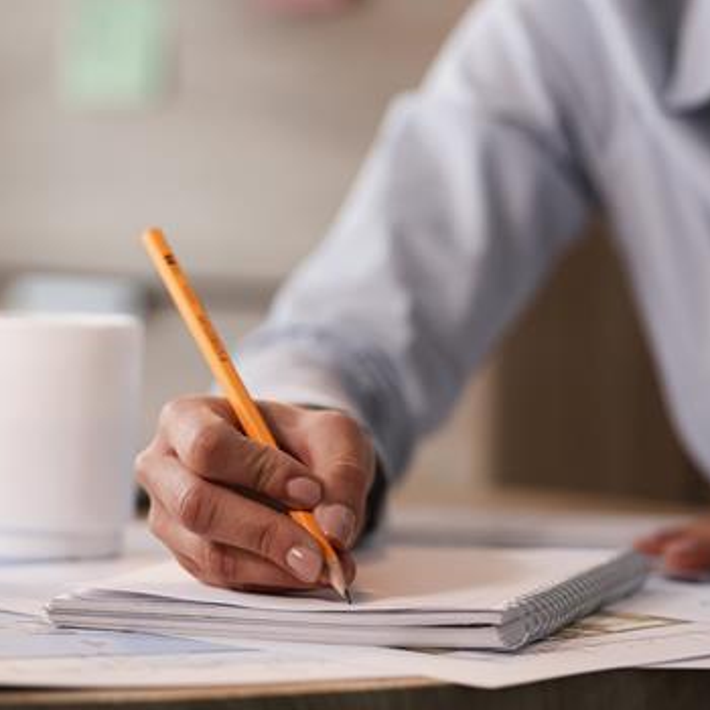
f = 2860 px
**Camera distance of the green object seen at (x=116, y=47) (cm)? Reply in plain English.**
Its depth is about 229.8 centimetres.

**teleop here, will the pencil fit between the pads at 2 centimetres open?**
Yes

**how far between the green object seen at (x=116, y=47) and the pencil seen at (x=232, y=382)
(in cm) Reply in plain English.**
Roughly 134.4 centimetres in a straight line.

**Let me know the depth of the white ceramic mug. (in cm) Reply in plain English.**
Approximately 105.7 centimetres.

